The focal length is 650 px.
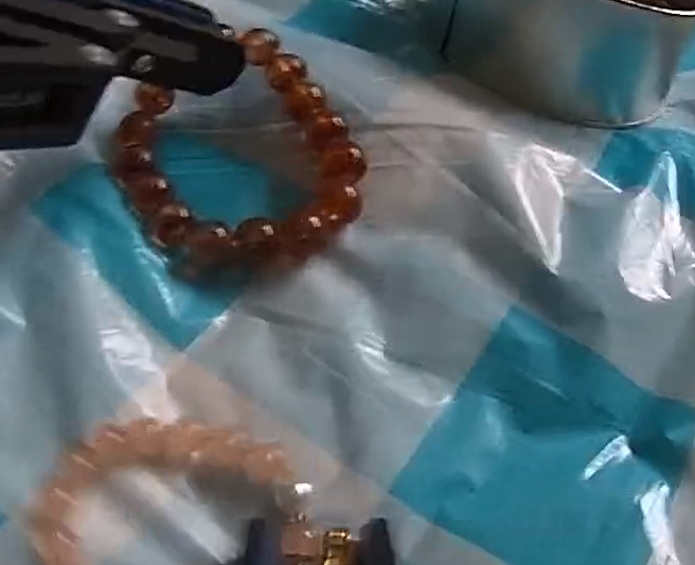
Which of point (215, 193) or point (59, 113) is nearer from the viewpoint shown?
point (59, 113)

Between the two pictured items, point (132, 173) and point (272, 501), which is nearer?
point (272, 501)

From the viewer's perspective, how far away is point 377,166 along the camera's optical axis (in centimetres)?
16.6

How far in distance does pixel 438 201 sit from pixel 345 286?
32 millimetres

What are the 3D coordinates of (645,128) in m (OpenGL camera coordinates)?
(0.099, 0.054, -0.198)

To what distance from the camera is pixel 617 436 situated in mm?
131

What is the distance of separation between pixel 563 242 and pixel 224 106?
0.101 metres

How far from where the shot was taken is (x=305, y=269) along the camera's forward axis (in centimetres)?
15.5

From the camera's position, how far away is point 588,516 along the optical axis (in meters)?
0.119

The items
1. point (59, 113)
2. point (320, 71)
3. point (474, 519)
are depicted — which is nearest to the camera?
point (59, 113)

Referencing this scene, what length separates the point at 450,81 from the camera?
203 mm

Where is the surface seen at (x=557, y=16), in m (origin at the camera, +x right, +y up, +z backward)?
(0.064, 0.083, -0.182)

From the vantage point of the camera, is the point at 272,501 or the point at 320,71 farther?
the point at 320,71

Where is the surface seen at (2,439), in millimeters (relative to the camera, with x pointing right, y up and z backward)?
(-74, -32, -123)

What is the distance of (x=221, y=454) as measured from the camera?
0.126 metres

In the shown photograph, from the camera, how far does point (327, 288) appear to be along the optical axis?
0.501ft

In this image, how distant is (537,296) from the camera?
15.1 cm

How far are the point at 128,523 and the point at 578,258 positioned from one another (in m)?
0.120

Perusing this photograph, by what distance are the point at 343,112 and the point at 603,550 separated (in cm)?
12.7

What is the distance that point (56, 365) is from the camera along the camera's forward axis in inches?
5.33

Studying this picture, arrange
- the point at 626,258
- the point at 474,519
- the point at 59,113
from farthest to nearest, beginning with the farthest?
1. the point at 626,258
2. the point at 474,519
3. the point at 59,113

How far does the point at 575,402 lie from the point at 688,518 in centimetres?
3.6
